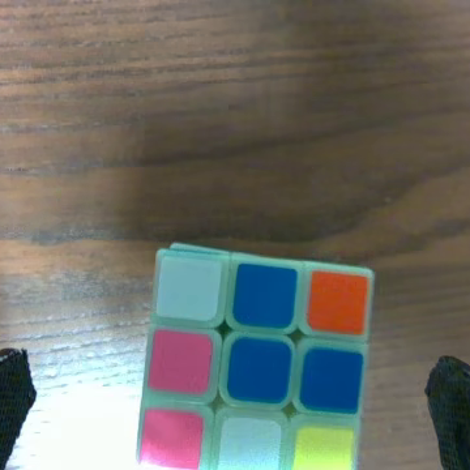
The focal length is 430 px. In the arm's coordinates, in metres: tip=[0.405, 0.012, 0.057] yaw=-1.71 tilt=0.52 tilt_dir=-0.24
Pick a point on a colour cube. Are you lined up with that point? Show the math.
Colour cube: at (252, 397)
Spot straight below the gripper: (222, 379)
Error right in the image: about 0.008 m
Error up in the image: about -0.005 m
Image right, in the arm's axes = (cos(yaw), sin(yaw)) = (cos(-1.71), sin(-1.71)) = (-0.139, -0.990)
Image up, in the arm's axes = (-sin(yaw), cos(yaw)) = (0.990, -0.139)
Move = error right * image right + error up * image up = 0.008 * (-0.139, -0.990) + (-0.005) * (0.990, -0.139) = (-0.006, -0.007) m
Target = tip + move = (0.405, 0.012) + (-0.006, -0.007) = (0.399, 0.005) m
Length of the move = sqrt((-0.006)^2 + (-0.007)^2) = 0.009 m
Lined up (within 0.02 m)? 0.009 < 0.02, so yes
